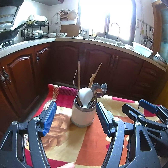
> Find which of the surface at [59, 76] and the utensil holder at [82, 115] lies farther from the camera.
the surface at [59, 76]
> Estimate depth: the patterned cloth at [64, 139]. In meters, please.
0.248 m
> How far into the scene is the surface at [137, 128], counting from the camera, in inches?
2.5 in
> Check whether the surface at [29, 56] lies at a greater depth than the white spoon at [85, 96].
yes
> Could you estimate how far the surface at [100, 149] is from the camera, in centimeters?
23.1 cm
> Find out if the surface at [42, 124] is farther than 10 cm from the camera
no
